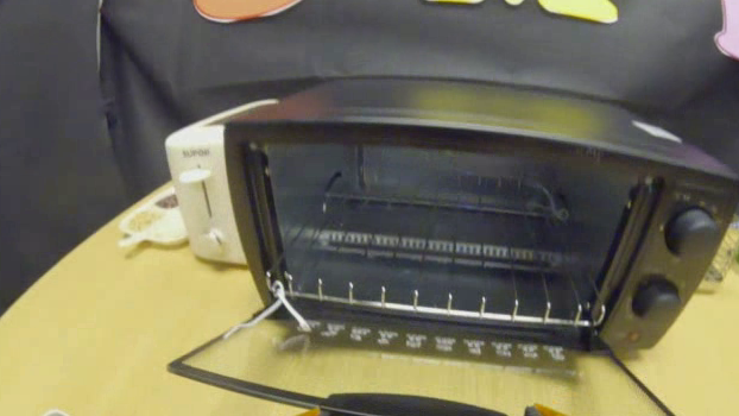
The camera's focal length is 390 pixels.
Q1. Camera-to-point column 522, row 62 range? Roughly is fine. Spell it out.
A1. twenty-three inches

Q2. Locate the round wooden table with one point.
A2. column 134, row 333

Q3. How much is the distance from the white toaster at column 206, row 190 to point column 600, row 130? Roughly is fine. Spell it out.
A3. thirteen inches

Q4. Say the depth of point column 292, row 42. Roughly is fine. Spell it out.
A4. twenty-five inches

